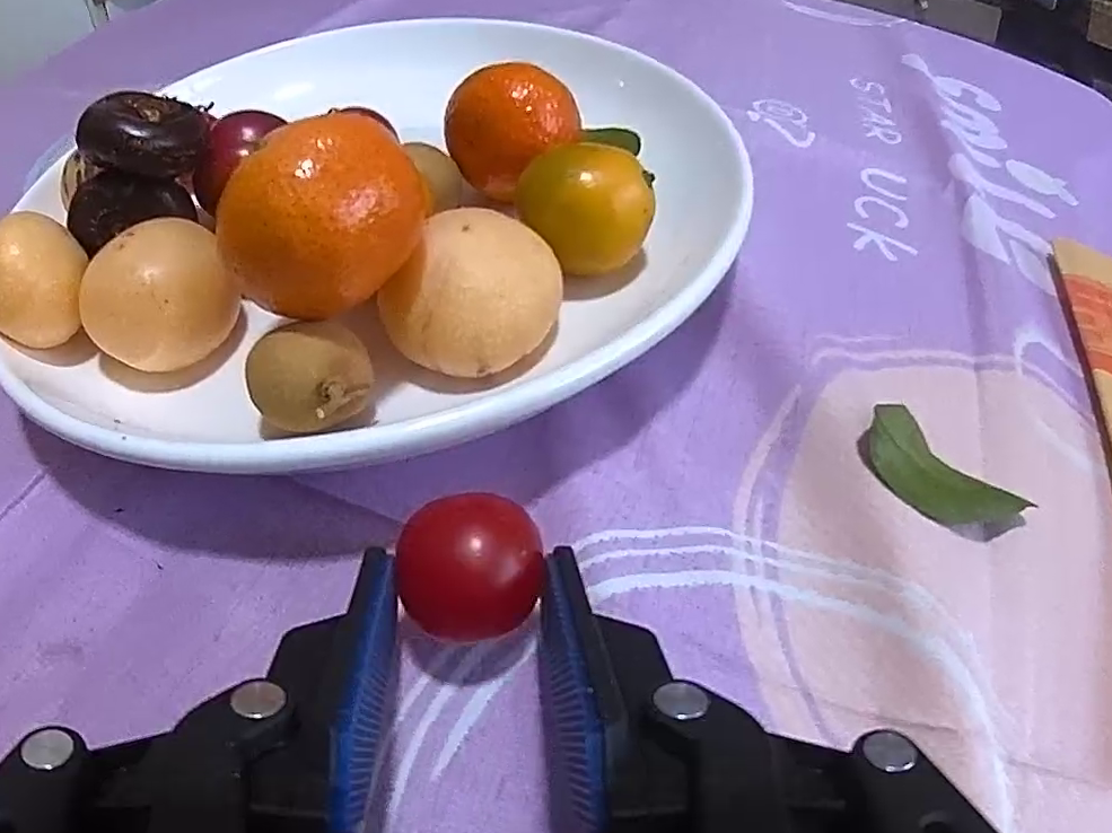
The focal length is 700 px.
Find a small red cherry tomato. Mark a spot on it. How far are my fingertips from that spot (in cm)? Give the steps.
Where the fingertips would meet: at (473, 589), depth ≈ 12.9 cm
Small red cherry tomato: at (470, 564), depth ≈ 11.6 cm
Ahead = object depth - fingertip depth = 11.6 - 12.9 = -1.3 cm
Right of the fingertips ≈ -0.1 cm
Down from the fingertips ≈ -0.8 cm
Total distance = √(ahead² + right² + down²) = √((-1.3)² + (-0.1)² + (-0.8)²) = 1.5 cm
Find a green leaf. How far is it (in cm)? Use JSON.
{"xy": [934, 485], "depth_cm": 14.2}
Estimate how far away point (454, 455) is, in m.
0.169
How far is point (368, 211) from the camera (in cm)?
13.9
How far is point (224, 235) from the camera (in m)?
0.144
